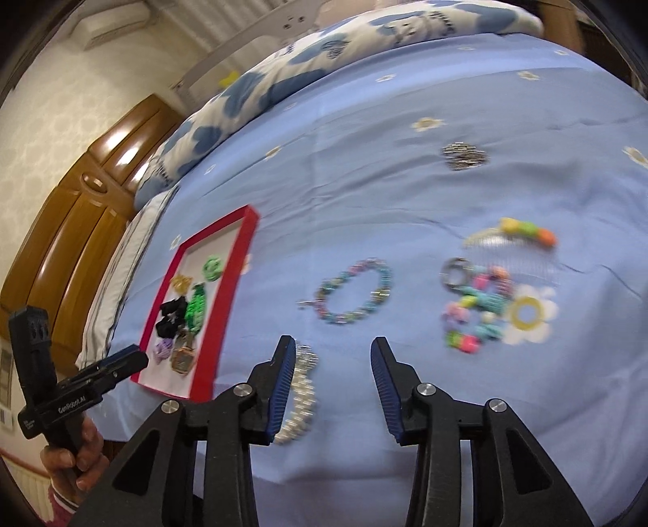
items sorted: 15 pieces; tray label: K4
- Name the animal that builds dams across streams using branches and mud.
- The beaver builds dams from branches and mud.
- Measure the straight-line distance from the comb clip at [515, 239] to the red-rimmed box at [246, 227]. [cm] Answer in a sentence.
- Measured point to point, the comb clip at [515, 239] and the red-rimmed box at [246, 227] are 32.1 centimeters apart.
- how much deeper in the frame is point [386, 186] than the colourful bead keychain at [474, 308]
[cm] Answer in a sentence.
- The additional distance from the camera to point [386, 186], beyond the colourful bead keychain at [474, 308], is 11.2 centimeters.
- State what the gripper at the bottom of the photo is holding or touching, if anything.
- Nothing
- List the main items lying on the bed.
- Red-rimmed box, beaded bracelet, pearly bracelet, hair comb, colourful bead keychain, small metallic item
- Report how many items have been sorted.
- 15 pieces
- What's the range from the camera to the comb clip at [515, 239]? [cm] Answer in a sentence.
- The z-distance from the camera to the comb clip at [515, 239] is 15.0 centimeters.
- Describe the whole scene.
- Several pieces of jewellery and hair accessories are spread out on a blue flowered bed sheet, with a red-rimmed box holding more small items. Two black gripper fingers reach in from the bottom, and a hand holding another black gripper is at the left. A brown headboard, patterned bedding and a wall-mounted air conditioner are in the background.
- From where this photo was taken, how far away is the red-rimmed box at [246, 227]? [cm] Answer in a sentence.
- Relative to the camera, the red-rimmed box at [246, 227] sits at a depth of 33.6 centimeters.
